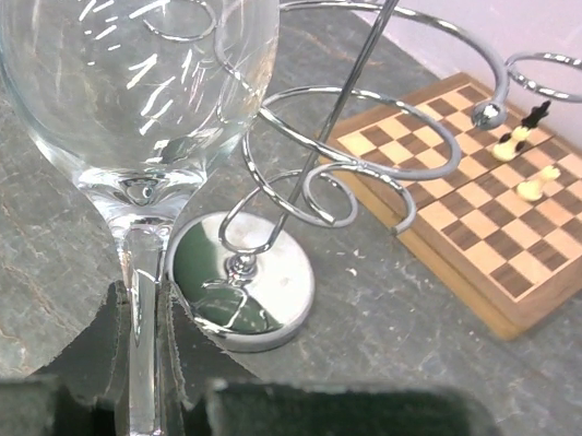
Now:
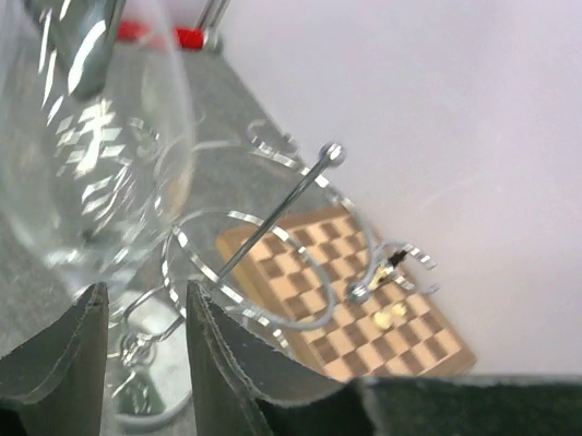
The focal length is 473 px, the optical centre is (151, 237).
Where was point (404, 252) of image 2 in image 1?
[546, 104]
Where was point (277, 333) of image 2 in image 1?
[399, 228]
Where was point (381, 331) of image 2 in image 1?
[531, 203]
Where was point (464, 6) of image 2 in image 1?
out of view
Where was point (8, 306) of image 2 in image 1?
[103, 250]
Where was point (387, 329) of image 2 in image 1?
[538, 200]
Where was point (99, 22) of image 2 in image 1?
out of view
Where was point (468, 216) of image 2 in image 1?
out of view
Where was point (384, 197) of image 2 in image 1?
[506, 52]
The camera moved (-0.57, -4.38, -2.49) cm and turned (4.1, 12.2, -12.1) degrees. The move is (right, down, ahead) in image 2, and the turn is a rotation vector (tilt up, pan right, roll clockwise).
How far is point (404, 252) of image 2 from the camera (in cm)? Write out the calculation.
In image 1: (546, 104)
Lens distortion: small
Corrected for the turn = (546, 104) rotated by (-4.1, -12.2, 12.1) degrees = (409, 218)
Shift in y = 218 - 252 = -34 px
Pixels from centre = 218 - 237 = -19 px
Depth = (focal length * move down - pixels from centre * move ahead) / shift = (473 * (-4.38) - (-19) * (-2.49)) / (-34) = (-2071.74 - 47.31) / (-34) = -2119.05 / (-34) = 62.3 cm
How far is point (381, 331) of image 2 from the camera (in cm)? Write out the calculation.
In image 1: (531, 203)
Lens distortion: small
Corrected for the turn = (531, 203) rotated by (-4.1, -12.2, 12.1) degrees = (385, 299)
Shift in y = 299 - 331 = -32 px
Pixels from centre = 299 - 237 = 62 px
Depth = (focal length * move down - pixels from centre * move ahead) / shift = (473 * (-4.38) - 62 * (-2.49)) / (-32) = (-2071.74 - (-154.38)) / (-32) = -1917.36 / (-32) = 59.9 cm
